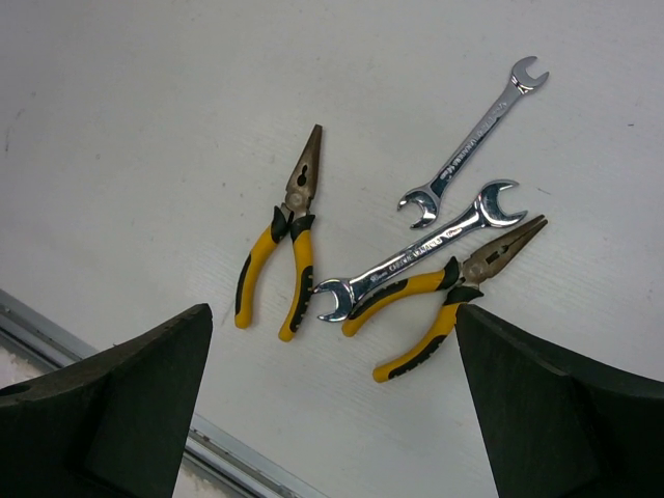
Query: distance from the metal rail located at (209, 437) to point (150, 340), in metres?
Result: 0.253 m
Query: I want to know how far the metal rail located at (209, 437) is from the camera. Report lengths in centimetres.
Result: 32.1 cm
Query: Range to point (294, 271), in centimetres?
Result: 31.4 cm
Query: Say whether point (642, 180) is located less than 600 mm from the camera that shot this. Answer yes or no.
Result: yes
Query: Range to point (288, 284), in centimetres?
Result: 31.4 cm
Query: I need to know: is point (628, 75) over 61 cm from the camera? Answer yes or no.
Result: no
